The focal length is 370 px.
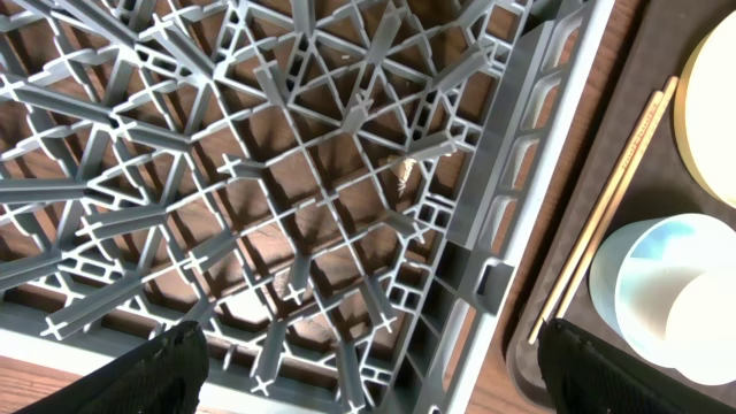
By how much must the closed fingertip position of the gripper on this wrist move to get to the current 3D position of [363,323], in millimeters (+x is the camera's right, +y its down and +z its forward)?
(-5, 62, 212)

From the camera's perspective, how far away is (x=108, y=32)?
22.8 cm

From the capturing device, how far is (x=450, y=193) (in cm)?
30.3

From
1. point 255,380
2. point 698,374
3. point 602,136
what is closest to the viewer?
point 255,380

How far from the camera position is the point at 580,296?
0.326m

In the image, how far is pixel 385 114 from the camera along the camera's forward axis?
0.939 feet

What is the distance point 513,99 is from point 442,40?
0.075m

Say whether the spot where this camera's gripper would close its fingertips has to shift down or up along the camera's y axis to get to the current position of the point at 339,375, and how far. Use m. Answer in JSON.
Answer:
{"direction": "down", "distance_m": 0.079}

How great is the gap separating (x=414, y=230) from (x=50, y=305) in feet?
0.890

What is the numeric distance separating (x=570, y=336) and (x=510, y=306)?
25.3cm

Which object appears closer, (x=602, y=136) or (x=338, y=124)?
(x=338, y=124)

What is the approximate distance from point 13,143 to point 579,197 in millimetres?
436

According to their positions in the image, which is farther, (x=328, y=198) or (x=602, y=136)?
(x=602, y=136)

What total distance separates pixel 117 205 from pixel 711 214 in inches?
19.51

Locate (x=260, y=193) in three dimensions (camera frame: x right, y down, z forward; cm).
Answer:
(-8.4, -1.1, 28.5)

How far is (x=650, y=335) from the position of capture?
0.244 m

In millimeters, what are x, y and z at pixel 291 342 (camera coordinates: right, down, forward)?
(-64, 108, 300)

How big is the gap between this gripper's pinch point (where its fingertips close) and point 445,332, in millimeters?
169

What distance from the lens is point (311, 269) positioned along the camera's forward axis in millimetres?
295

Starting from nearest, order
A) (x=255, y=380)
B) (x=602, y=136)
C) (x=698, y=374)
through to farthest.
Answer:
1. (x=255, y=380)
2. (x=698, y=374)
3. (x=602, y=136)

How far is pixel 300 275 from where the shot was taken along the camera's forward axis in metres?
0.252

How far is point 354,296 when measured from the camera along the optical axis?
0.995ft

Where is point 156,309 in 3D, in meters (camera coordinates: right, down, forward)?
(-0.159, 0.076, 0.275)

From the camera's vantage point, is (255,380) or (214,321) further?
(214,321)

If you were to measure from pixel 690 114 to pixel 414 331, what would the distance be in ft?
0.971

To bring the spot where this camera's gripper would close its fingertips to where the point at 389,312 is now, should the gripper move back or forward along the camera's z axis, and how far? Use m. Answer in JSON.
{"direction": "forward", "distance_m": 0.126}

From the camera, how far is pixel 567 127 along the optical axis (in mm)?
208
